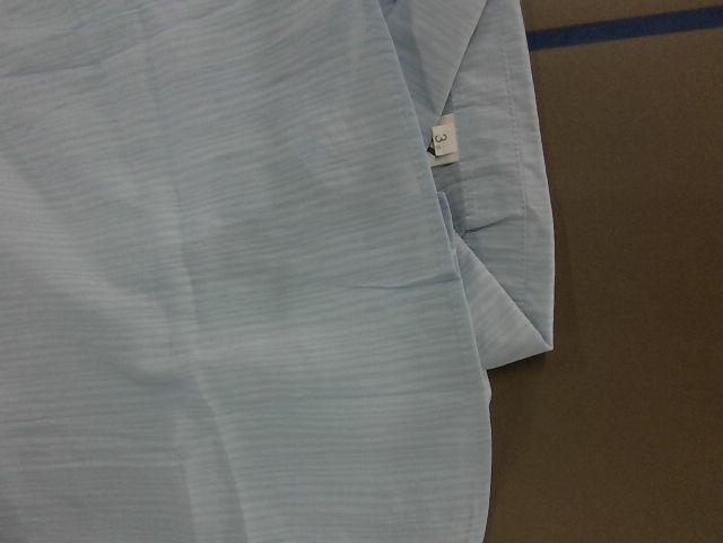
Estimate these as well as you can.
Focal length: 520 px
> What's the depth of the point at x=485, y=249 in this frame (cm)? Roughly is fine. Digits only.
26
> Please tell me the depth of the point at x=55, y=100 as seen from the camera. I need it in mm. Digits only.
327
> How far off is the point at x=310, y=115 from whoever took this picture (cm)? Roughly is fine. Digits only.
28
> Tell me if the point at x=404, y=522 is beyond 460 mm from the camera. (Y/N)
N
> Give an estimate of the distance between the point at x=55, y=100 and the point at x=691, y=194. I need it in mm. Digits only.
363
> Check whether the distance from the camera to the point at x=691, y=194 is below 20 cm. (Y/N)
N
